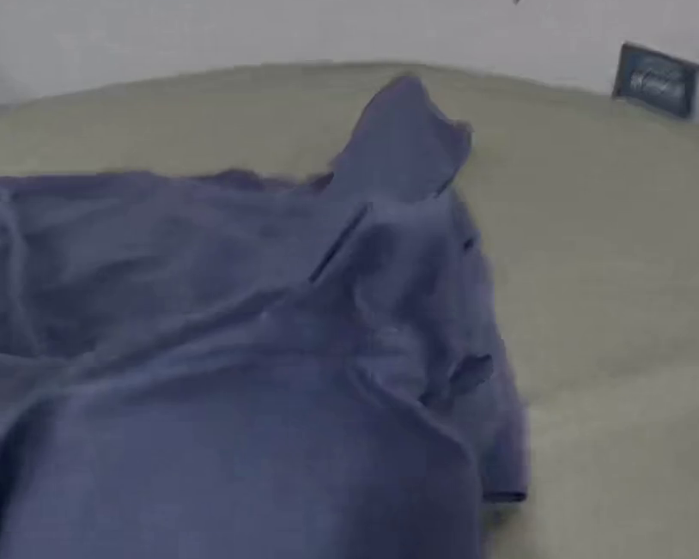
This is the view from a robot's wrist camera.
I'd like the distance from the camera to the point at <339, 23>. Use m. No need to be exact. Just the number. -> 0.95
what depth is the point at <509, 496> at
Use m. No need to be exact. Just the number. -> 0.13
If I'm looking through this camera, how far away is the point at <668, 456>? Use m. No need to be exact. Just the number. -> 0.14
